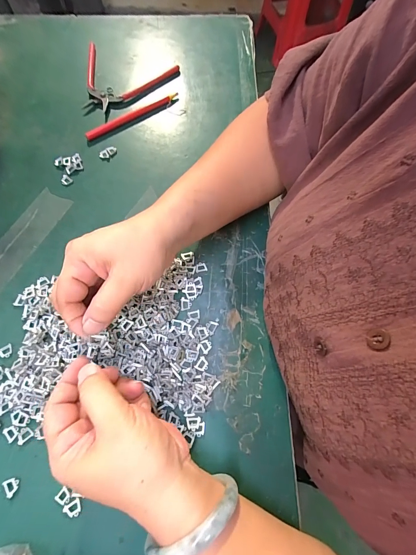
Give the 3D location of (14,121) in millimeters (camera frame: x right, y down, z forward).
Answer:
(-263, -212, 379)

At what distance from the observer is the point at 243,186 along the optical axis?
0.885 feet

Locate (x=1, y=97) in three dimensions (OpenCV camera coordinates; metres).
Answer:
(-0.292, -0.253, 0.394)

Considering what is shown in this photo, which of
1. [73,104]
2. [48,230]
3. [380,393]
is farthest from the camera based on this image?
[73,104]

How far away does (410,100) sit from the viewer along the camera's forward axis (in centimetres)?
16.0

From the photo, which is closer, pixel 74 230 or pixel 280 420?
pixel 280 420

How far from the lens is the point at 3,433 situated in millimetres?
248

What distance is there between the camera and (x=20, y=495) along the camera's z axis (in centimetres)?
23.2

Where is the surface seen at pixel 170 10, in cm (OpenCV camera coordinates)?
(-23.2, -164.5, 171.9)

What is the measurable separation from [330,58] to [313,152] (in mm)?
69

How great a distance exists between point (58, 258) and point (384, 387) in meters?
0.318

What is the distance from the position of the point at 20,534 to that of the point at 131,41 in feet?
2.019

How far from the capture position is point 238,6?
5.526 ft

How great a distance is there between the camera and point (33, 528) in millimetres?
225

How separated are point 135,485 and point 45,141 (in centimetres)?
39.9

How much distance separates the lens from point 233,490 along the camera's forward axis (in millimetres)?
185

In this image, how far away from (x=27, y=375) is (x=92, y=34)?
511 millimetres

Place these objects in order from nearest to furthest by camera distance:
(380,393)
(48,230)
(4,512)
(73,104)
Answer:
1. (380,393)
2. (4,512)
3. (48,230)
4. (73,104)

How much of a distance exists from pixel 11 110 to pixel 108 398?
42.6 cm

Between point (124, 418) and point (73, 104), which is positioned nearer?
point (124, 418)

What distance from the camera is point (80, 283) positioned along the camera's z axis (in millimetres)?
211

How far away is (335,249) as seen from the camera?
0.191 m
